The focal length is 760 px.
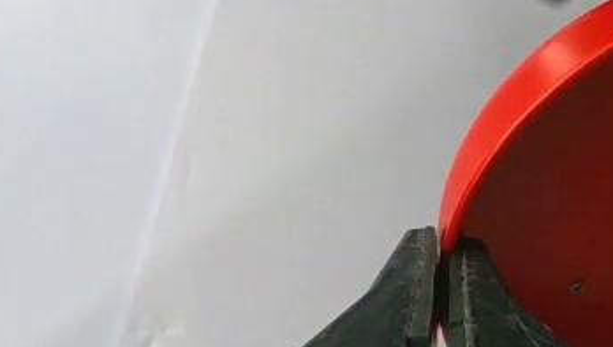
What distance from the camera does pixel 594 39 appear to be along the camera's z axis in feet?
0.383

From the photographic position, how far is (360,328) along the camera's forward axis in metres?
0.097

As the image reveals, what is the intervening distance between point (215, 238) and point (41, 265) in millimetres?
124

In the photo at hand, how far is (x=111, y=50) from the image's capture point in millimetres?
572

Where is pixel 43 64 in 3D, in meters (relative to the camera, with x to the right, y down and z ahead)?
(-0.181, -0.077, 0.577)

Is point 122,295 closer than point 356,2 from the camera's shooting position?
No

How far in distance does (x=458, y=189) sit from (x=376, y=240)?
445 mm

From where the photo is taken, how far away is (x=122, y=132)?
577mm

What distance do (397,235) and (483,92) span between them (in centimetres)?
12.4

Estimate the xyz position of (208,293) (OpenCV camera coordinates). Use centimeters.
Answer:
(-6.9, 8.8, 58.9)

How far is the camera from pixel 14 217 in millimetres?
589

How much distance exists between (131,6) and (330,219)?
8.15 inches

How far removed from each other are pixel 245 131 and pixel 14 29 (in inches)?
6.81

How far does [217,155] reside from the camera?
57.5 cm

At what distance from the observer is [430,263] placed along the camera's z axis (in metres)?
0.125

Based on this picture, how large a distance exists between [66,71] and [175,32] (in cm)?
8.1

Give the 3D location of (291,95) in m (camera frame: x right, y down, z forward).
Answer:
(-0.009, -0.056, 0.565)

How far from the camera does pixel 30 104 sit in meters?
0.581

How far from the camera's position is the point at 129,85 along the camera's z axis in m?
0.574
